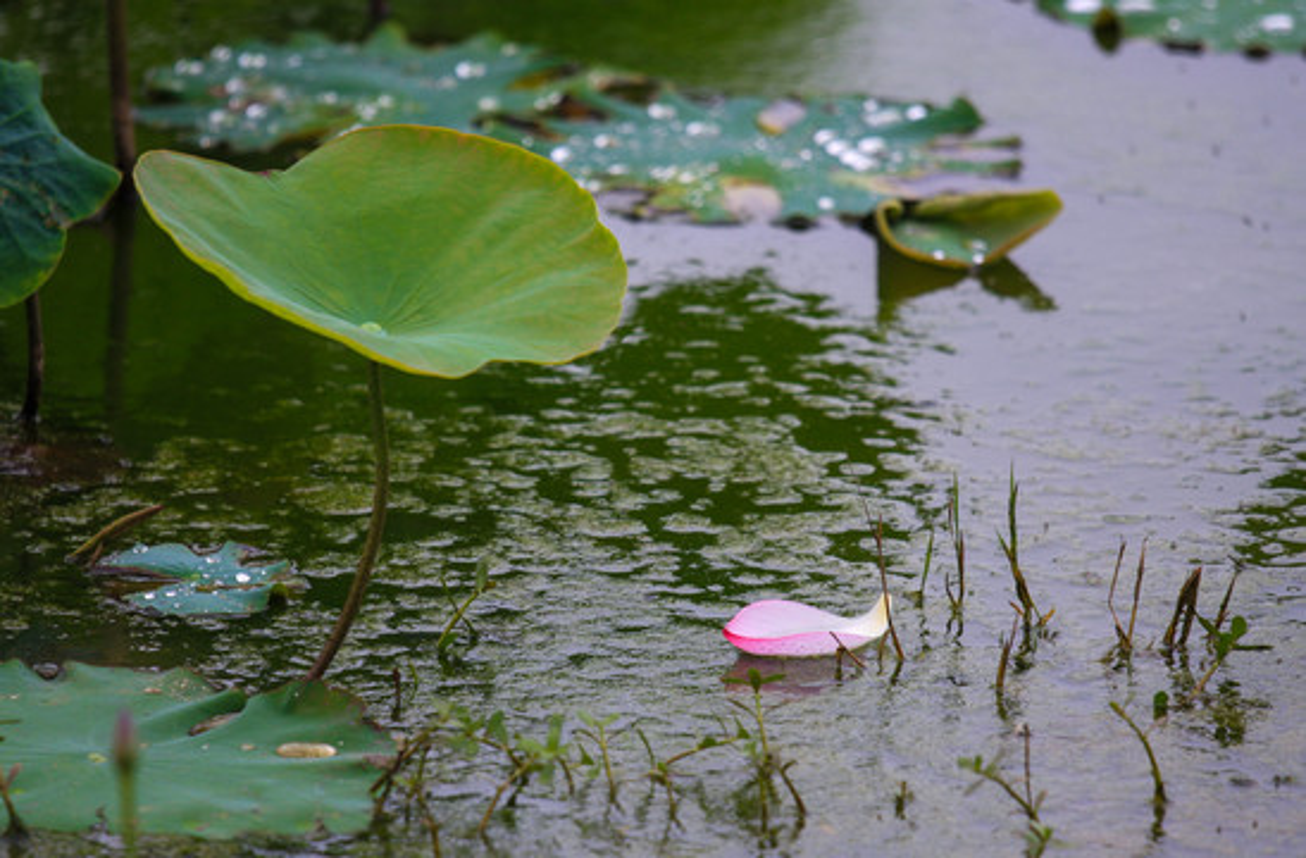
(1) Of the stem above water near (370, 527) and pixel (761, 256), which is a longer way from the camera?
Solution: pixel (761, 256)
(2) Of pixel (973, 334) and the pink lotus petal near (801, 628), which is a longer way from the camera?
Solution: pixel (973, 334)
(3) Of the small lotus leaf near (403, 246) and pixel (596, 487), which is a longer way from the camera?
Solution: pixel (596, 487)
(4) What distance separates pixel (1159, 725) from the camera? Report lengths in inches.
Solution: 51.2
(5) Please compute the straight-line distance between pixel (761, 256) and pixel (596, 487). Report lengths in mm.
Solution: 519
